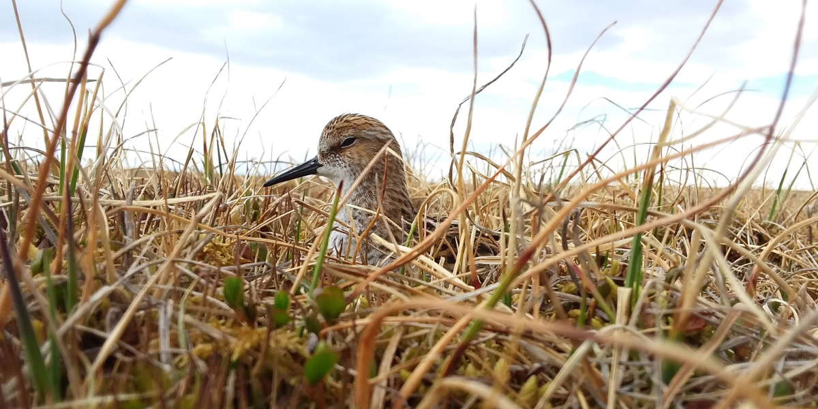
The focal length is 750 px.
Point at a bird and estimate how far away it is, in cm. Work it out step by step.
Pixel: (373, 185)
Opposite edges: (319, 138), (450, 262)
Size in the image = √((450 − 319)² + (262 − 138)²) = 180 px
True size ≈ 6.0 cm
Depth = focal length × true size ÷ size in the image = 750 × 6.0 ÷ 180 = 25.0 cm
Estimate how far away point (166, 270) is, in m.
0.141
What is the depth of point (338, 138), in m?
0.252
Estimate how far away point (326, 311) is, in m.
0.134
